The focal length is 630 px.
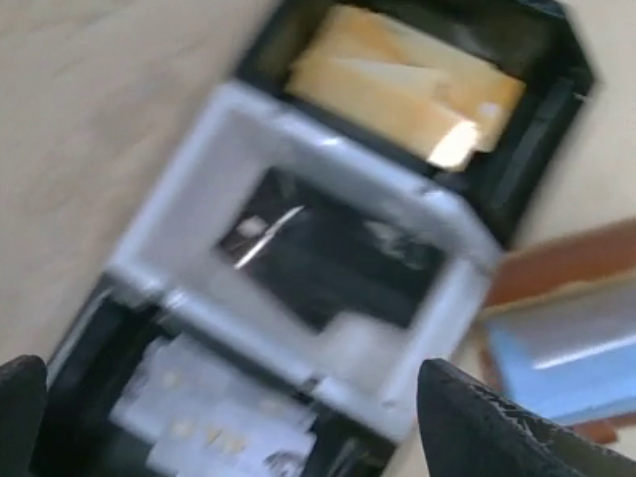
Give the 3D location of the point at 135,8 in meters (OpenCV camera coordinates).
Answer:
(-0.132, -0.165, 0.448)

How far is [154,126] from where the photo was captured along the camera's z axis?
426 mm

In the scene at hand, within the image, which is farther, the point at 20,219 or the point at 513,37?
the point at 20,219

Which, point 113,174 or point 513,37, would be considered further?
point 113,174

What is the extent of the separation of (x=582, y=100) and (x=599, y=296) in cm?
11.3

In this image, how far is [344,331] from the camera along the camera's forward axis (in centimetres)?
37.4

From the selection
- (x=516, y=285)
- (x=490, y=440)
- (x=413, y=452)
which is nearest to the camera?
(x=490, y=440)

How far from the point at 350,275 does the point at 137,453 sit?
16.8 centimetres

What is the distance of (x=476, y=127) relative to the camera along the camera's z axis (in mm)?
396

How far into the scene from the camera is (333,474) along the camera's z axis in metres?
0.332

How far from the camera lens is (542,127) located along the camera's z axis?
1.200 ft

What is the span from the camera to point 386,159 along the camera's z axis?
32.9 centimetres

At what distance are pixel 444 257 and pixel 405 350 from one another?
0.205ft

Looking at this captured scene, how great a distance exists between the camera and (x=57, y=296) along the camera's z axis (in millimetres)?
401

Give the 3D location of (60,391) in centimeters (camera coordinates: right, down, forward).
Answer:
(-14.0, 8.3, 32.5)

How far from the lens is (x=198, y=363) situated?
375mm

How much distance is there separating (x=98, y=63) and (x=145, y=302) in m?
0.210

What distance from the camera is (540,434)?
0.100m

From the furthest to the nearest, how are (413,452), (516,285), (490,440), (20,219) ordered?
(20,219), (413,452), (516,285), (490,440)

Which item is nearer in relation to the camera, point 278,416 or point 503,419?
point 503,419

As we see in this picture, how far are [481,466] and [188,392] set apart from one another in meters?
0.290

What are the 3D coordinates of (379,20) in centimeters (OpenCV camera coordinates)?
(3.9, -14.1, 41.5)

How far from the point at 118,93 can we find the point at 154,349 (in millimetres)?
183
